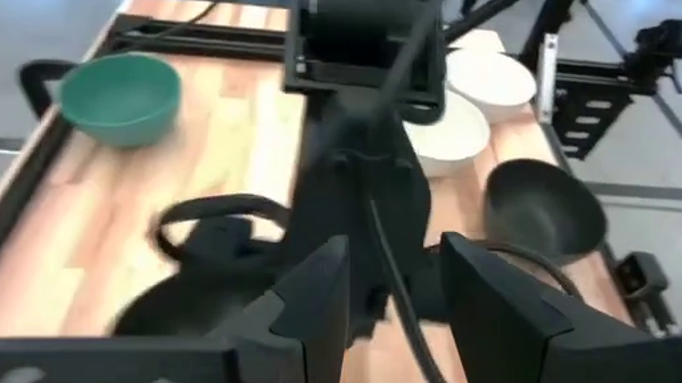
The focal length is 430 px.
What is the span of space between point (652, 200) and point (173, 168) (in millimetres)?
2051

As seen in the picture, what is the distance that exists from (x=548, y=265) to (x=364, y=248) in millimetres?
383

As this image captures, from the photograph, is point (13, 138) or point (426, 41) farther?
point (13, 138)

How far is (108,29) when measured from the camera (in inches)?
28.96

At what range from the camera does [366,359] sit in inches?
17.57

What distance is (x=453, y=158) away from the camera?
550 millimetres

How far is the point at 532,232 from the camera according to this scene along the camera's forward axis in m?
0.552

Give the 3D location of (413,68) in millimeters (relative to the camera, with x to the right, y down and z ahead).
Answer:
(38, -64, 221)

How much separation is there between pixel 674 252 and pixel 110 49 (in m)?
2.031

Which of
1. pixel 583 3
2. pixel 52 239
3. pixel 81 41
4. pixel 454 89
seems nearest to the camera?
pixel 52 239

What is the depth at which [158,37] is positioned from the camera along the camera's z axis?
2.442ft

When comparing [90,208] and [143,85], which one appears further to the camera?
[143,85]

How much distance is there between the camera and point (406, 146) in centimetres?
17.9

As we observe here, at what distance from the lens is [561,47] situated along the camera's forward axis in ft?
8.750

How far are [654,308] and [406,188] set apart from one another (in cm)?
47.5

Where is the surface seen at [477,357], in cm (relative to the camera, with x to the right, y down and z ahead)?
(2.6, 3.2, 8.3)

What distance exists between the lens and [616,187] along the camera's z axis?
6.167 ft

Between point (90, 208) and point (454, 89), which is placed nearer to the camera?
point (90, 208)

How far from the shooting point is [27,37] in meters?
2.130

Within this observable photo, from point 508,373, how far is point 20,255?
55.9 centimetres

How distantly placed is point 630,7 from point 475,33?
3194 mm

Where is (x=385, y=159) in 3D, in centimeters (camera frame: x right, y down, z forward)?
(1.8, -1.3, 17.4)

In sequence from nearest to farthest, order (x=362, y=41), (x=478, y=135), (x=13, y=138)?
(x=362, y=41), (x=478, y=135), (x=13, y=138)
